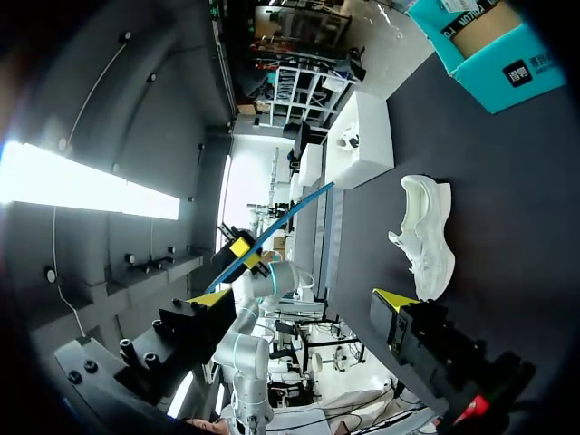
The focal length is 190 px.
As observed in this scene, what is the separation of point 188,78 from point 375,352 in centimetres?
456.5

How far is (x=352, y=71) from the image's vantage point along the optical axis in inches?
92.58

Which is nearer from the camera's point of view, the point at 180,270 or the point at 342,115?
the point at 342,115

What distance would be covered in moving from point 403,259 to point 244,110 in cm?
513.6

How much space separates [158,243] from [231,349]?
3.610m

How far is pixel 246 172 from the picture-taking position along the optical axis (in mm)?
4787

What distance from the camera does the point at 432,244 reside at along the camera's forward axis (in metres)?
0.323

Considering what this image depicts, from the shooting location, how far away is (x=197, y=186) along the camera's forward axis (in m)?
4.526

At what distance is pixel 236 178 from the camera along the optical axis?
476.8 centimetres

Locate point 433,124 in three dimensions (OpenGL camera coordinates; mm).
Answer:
(354, 268, -378)

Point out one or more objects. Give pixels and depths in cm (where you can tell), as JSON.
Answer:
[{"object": "shoe", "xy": [426, 236], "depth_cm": 32.4}, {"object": "teal shoebox", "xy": [485, 44]}]

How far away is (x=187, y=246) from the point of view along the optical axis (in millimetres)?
4283

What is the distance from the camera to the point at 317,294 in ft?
4.623

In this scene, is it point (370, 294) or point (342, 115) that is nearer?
point (370, 294)

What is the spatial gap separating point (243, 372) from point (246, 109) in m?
5.221

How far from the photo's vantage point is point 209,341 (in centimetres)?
7.3

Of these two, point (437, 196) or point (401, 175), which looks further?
point (401, 175)

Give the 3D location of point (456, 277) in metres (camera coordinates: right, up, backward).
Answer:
(0.332, -0.119, -0.304)
